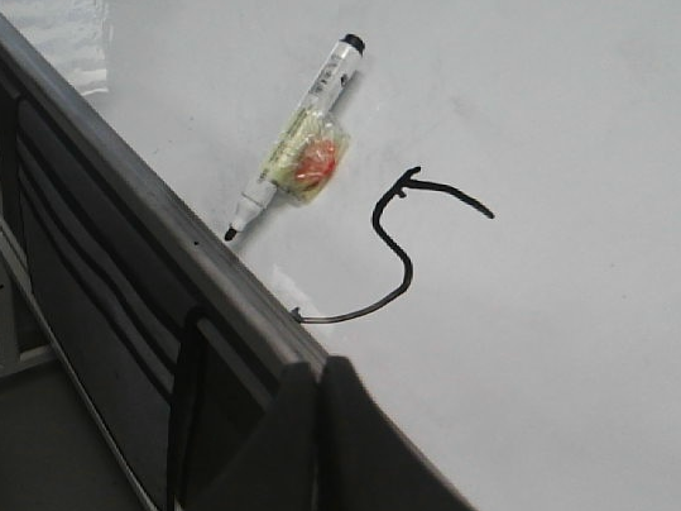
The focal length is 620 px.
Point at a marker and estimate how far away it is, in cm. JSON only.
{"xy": [339, 67], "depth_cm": 33.9}
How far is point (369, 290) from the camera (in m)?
0.30
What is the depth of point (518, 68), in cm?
31.2
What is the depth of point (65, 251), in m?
0.67
